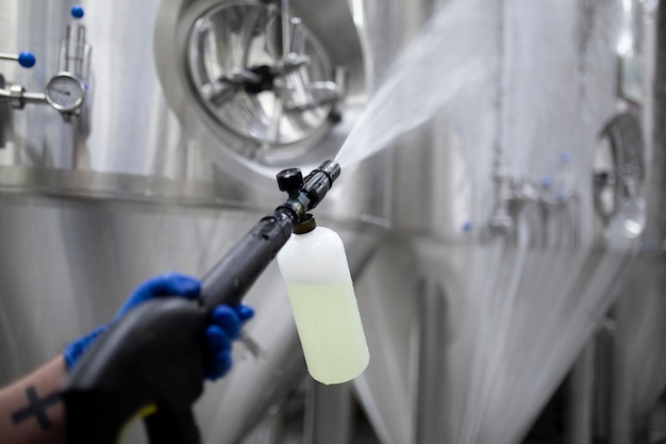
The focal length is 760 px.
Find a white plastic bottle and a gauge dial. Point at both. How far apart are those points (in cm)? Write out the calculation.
White plastic bottle: pixel (325, 302), depth: about 97.3 cm
Gauge dial: pixel (65, 92), depth: about 115.5 cm
Gap in the image plane: about 49.6 cm
Depth gap = 115.5 - 97.3 = 18.2 cm
Straight-line distance = sqrt(gap in the image plane^2 + depth gap^2) = sqrt(49.6^2 + 18.2^2) = 52.8 cm
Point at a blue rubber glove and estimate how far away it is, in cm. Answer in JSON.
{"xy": [188, 290], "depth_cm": 76.4}
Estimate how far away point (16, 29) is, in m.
1.203
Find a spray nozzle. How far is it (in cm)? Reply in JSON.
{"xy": [307, 186], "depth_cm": 93.0}
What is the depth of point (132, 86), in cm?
127.8
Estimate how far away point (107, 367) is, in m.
0.694
